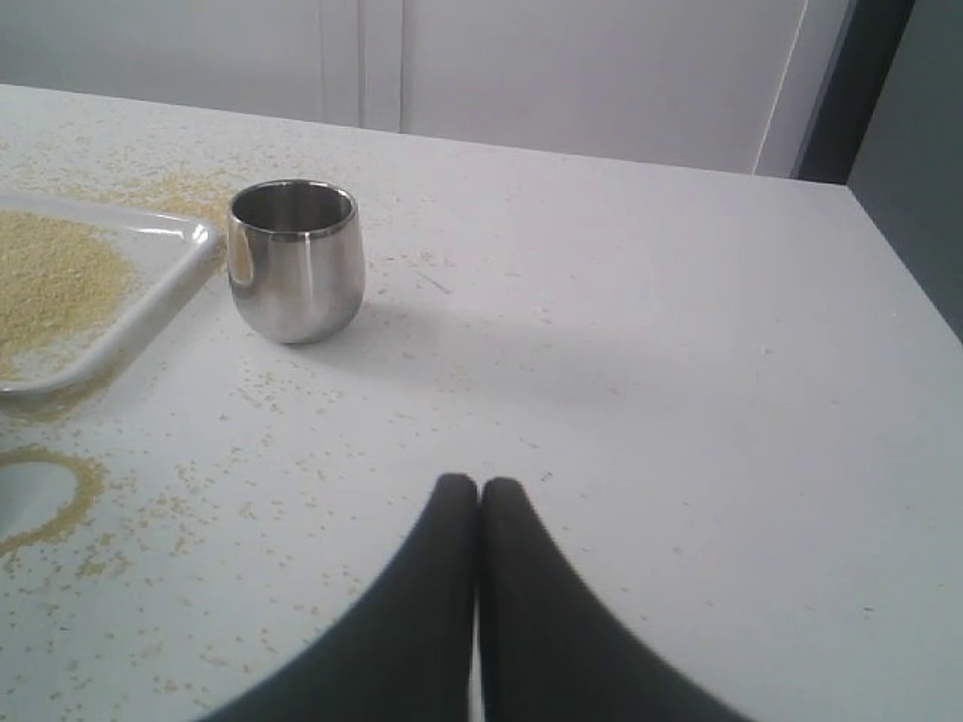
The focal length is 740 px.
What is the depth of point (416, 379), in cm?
41.8
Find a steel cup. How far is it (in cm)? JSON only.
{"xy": [297, 260], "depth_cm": 38.6}
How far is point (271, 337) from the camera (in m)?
0.418
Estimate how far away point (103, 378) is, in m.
0.395
